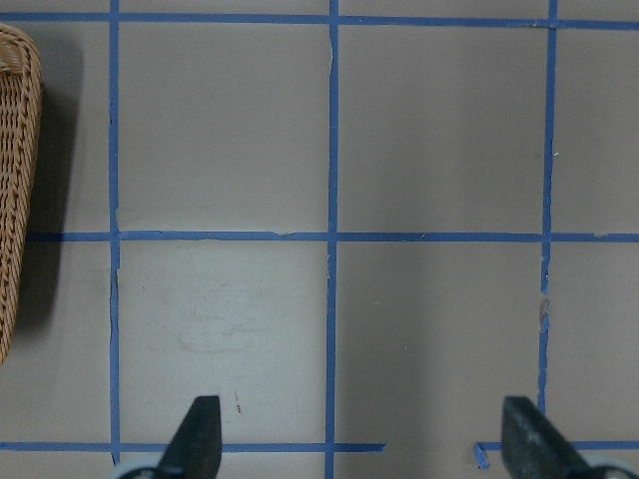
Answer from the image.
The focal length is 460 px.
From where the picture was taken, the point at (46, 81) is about 50cm away.
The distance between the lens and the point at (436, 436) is 52cm.
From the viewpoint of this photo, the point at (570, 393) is 53cm away.
